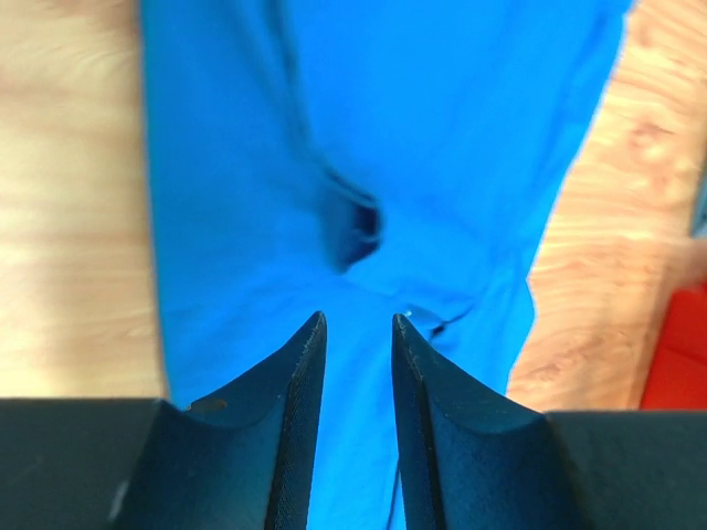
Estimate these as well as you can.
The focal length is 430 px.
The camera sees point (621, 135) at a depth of 0.31m.
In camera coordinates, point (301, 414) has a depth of 0.08m.
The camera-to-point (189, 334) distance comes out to 0.18m.
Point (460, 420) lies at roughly 0.07m from the camera.
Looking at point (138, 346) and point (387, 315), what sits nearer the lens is point (138, 346).
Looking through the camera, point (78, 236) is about 0.16m away.
